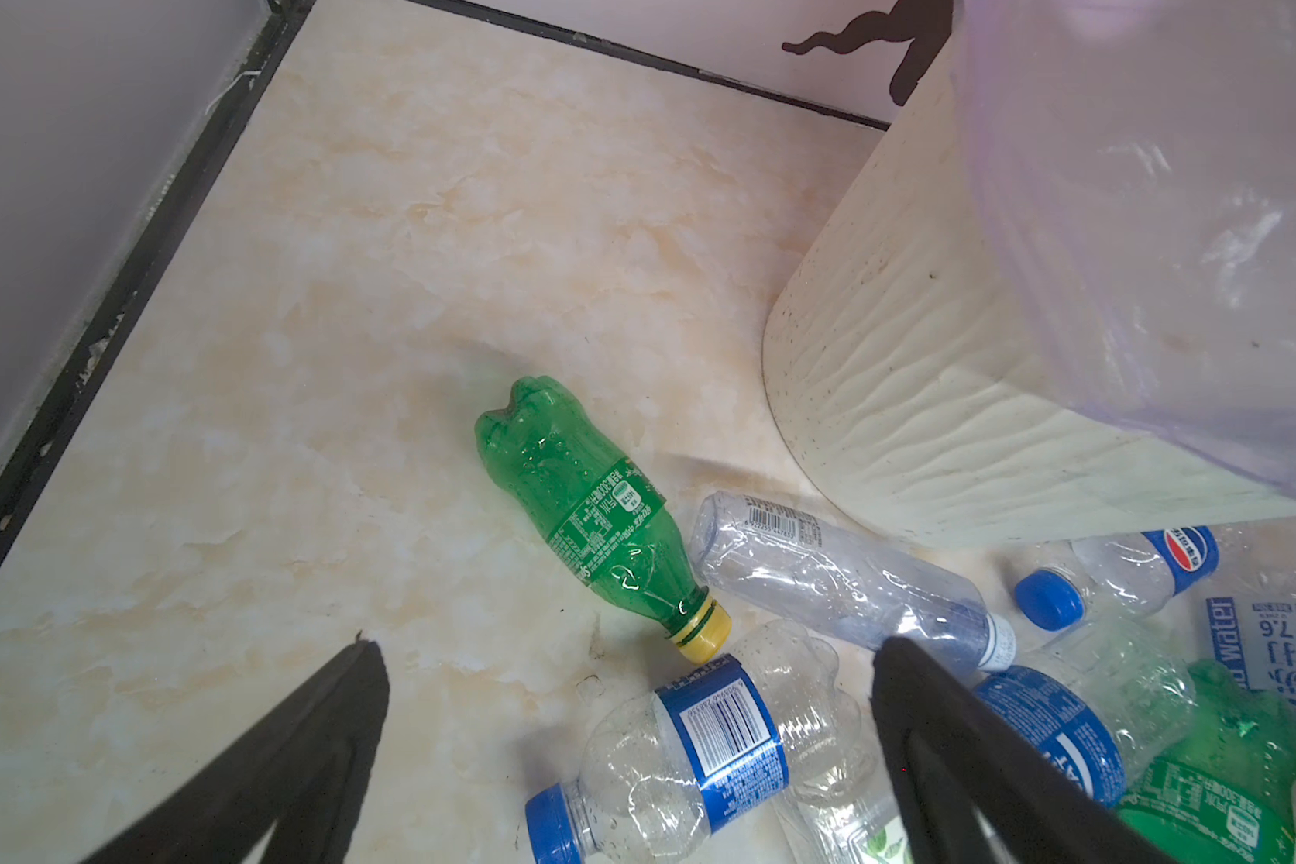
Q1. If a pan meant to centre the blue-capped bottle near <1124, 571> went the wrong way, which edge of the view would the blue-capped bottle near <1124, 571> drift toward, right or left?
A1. right

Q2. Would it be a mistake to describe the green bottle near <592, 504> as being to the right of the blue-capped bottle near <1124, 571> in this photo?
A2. yes

